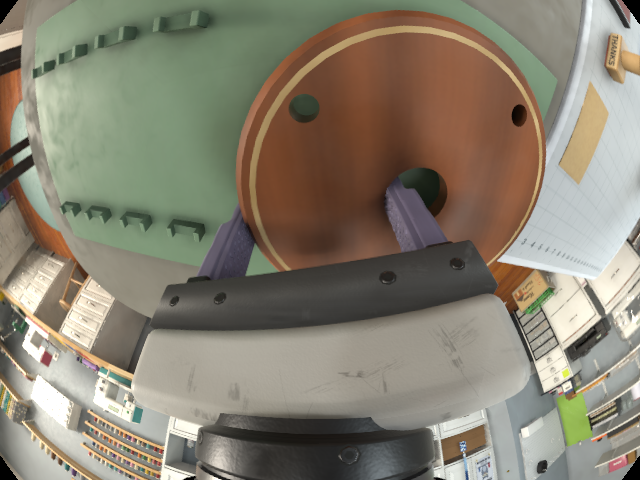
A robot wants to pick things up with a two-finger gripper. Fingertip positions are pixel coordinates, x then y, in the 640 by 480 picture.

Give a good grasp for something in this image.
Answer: [[118, 212], [159, 225]]

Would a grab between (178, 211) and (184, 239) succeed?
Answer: Yes

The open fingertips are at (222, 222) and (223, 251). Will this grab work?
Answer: No

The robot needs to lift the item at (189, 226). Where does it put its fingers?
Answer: [[185, 211], [191, 241]]

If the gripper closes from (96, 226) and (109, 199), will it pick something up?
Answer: Yes

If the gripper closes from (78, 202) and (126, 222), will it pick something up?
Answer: No

